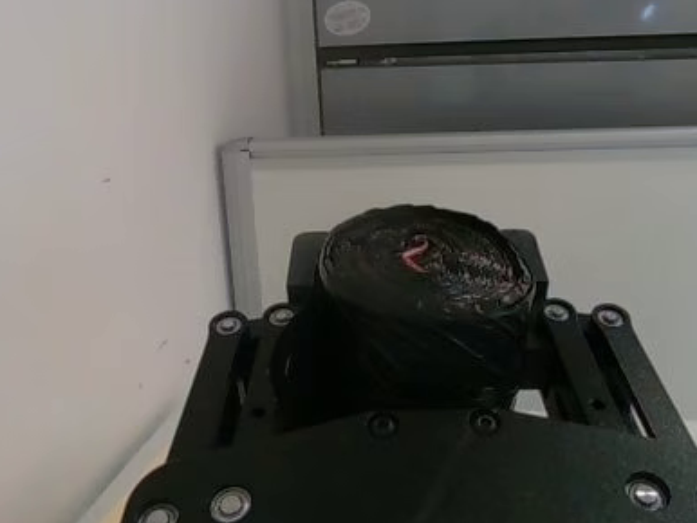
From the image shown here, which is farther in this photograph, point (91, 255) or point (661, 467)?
point (91, 255)

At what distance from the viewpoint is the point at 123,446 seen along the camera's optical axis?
0.62 meters

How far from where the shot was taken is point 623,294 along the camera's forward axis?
0.77m

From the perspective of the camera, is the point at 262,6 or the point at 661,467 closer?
the point at 661,467

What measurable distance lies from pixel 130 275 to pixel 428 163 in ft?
1.05

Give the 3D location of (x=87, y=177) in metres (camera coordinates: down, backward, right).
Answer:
(-0.065, -0.552, -0.197)

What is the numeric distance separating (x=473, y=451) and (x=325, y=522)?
25 mm

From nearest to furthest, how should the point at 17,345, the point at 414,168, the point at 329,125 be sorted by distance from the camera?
1. the point at 17,345
2. the point at 414,168
3. the point at 329,125

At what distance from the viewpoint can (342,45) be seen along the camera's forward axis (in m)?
0.97

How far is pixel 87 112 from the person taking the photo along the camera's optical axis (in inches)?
21.55

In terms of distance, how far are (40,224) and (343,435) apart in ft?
1.45

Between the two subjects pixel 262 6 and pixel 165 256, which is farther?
pixel 262 6

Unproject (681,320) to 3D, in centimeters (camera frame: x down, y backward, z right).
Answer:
(6.5, -76.7, 36.8)

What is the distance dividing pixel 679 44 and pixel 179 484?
0.98 meters

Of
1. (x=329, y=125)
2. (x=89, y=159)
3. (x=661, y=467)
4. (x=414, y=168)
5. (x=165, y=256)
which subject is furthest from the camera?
(x=329, y=125)

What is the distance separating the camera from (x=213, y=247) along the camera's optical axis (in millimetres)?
780

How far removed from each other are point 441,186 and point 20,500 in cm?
47.4

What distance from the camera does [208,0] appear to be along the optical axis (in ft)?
2.41

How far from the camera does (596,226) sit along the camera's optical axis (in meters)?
0.75

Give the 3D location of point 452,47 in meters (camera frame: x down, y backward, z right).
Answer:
(-0.291, -0.944, 0.141)

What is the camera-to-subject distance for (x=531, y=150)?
73.3cm

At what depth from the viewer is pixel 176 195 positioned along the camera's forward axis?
0.69 m

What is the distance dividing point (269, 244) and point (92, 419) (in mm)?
291
